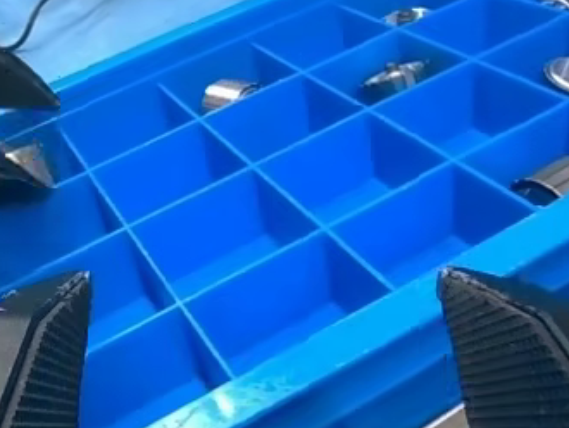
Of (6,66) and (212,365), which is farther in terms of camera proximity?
(6,66)

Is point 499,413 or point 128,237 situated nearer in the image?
point 499,413

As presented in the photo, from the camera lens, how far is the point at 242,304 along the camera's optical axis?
0.755ft

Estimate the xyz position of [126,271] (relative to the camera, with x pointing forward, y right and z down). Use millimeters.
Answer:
(254, -60, 22)

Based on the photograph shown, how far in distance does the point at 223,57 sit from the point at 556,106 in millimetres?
153

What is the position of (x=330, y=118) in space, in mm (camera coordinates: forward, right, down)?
(307, 19, -42)

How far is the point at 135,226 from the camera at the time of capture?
0.813ft

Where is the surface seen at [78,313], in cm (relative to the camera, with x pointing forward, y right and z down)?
(9.4, -2.9, 1.4)

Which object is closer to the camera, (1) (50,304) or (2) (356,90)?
(1) (50,304)

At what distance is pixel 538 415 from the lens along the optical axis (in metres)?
0.08

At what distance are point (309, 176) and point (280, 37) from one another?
0.10 m

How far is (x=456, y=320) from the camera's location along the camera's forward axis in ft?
0.35

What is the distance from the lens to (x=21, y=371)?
7.0cm

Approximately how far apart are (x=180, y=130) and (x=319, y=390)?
0.15 meters

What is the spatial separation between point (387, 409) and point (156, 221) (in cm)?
11.2

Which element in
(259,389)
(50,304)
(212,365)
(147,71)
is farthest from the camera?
(147,71)

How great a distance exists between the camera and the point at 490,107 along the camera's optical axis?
301 mm

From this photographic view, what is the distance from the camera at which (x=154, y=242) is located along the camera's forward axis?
0.26m

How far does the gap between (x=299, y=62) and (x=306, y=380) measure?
0.775 feet

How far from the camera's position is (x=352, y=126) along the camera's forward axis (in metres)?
0.28

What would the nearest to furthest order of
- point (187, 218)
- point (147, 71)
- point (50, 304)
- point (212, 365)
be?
point (50, 304)
point (212, 365)
point (187, 218)
point (147, 71)

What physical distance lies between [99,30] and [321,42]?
9.95 inches

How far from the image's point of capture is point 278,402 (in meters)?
0.16
